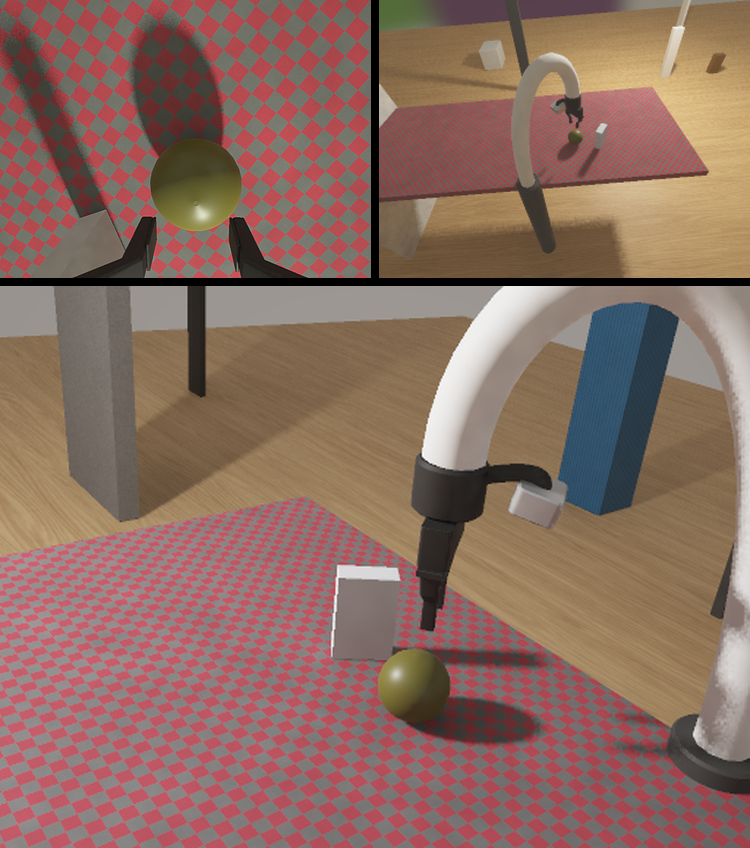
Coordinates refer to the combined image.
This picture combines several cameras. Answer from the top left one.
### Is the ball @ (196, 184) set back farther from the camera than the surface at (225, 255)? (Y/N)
N.

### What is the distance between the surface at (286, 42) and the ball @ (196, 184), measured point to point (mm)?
131 mm.

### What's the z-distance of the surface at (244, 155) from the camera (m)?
0.226 m.

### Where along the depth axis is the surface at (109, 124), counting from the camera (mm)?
224 mm.

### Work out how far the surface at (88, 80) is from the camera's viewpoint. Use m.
0.217 m.

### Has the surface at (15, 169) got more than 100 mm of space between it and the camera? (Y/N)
Y.

